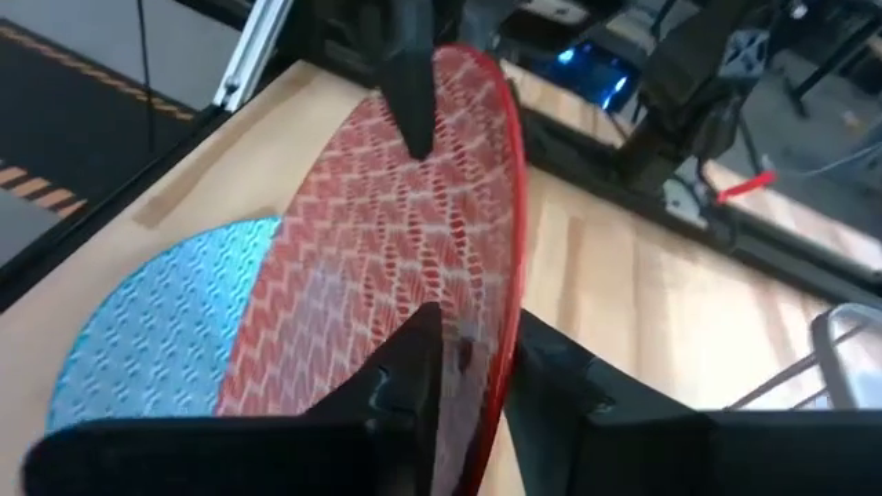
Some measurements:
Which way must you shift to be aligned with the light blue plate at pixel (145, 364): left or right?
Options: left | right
left
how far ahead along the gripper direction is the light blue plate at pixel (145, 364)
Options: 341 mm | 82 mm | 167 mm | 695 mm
82 mm
